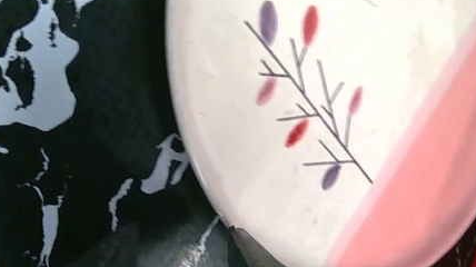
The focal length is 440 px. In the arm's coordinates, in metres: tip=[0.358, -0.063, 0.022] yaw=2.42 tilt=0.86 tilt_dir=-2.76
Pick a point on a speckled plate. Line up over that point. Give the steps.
Speckled plate: pixel (348, 48)
Where the gripper would land: (166, 232)
Error right in the image ≈ 0.076 m
Error up in the image ≈ 0.071 m
Image right, in the arm's axes = (cos(yaw), sin(yaw)) = (cos(2.42), sin(2.42)) = (-0.751, 0.661)
Image up, in the arm's axes = (-sin(yaw), cos(yaw)) = (-0.661, -0.751)
Move = error right × image right + error up × image up = 0.076 × (-0.751, 0.661) + 0.071 × (-0.661, -0.751) = (-0.104, -0.003) m
Goal = tip + move = (0.358, -0.063) + (-0.104, -0.003) = (0.254, -0.066) m
Distance to move = √((-0.104)² + (-0.003)²) = 0.104 m
Lined up before the move (within 0.02 m)? 0.104 ≥ 0.02, so no
